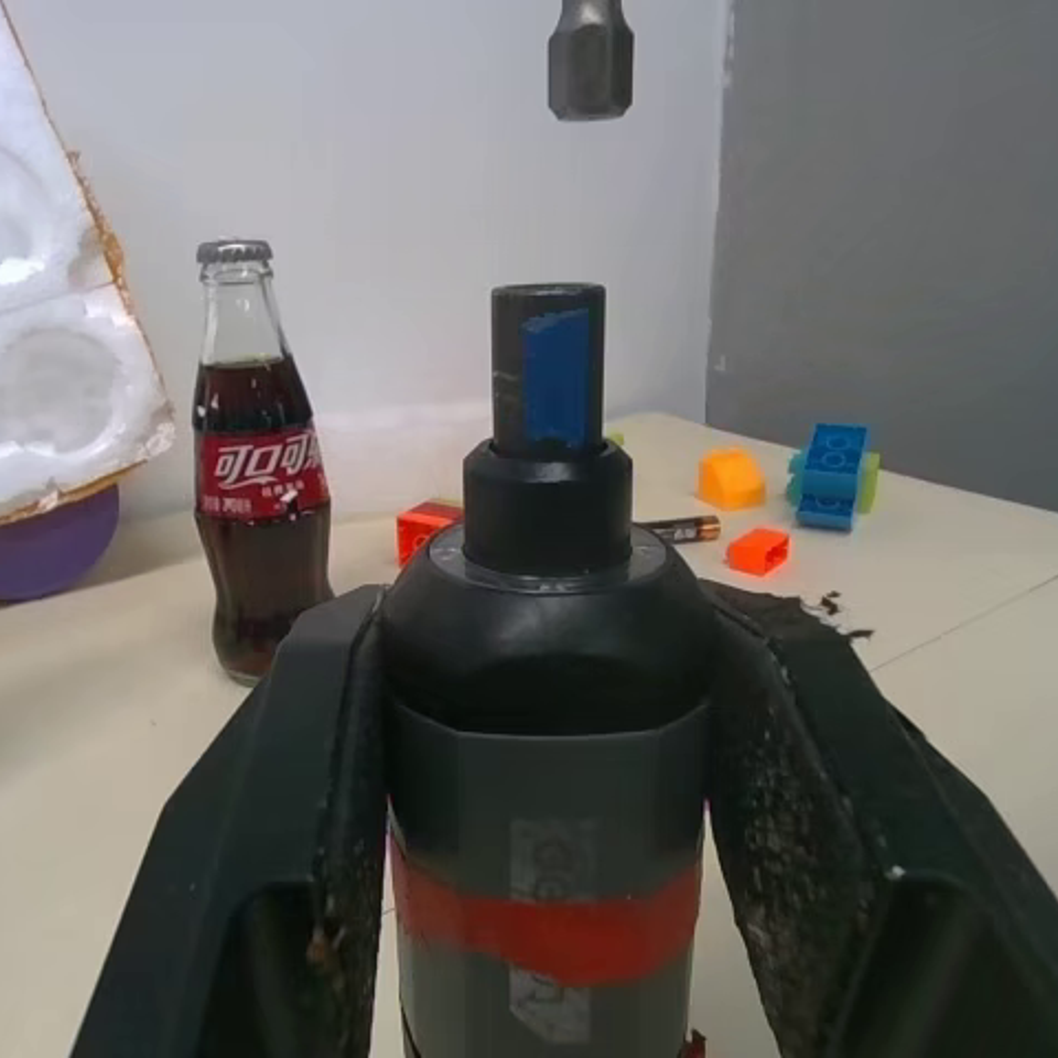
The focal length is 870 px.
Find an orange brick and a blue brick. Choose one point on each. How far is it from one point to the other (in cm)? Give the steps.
Orange brick: pixel (761, 549), depth ≈ 45.6 cm
Blue brick: pixel (834, 452), depth ≈ 51.8 cm
Gap across the image ≈ 8.7 cm
Depth gap = 51.8 − 45.6 = 6.2 cm
Straight-line distance = √(gap across the image² + depth gap²) = √(8.7² + 6.2²) = 10.7 cm
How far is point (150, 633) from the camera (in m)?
0.42
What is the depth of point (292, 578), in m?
0.37
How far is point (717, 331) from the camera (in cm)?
82.8
